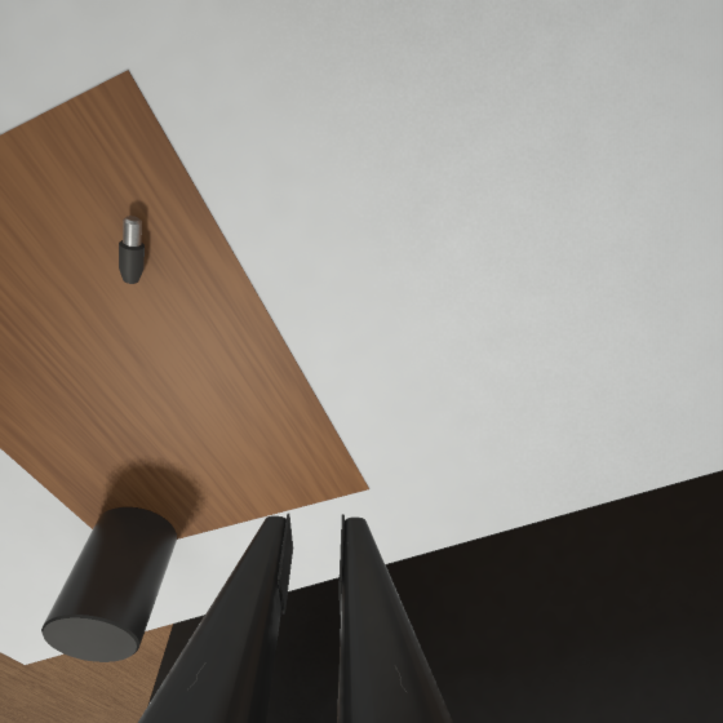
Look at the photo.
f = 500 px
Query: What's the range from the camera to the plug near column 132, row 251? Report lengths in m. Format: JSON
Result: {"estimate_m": 0.246}
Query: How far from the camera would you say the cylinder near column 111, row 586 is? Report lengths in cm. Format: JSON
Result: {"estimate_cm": 32.7}
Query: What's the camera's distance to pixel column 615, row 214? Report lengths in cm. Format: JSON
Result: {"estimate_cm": 24.7}
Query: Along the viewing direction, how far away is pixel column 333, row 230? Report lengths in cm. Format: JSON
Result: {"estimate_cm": 25.2}
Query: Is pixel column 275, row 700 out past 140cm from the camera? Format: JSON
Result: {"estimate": false}
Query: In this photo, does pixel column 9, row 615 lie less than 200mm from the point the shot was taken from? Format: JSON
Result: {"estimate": false}
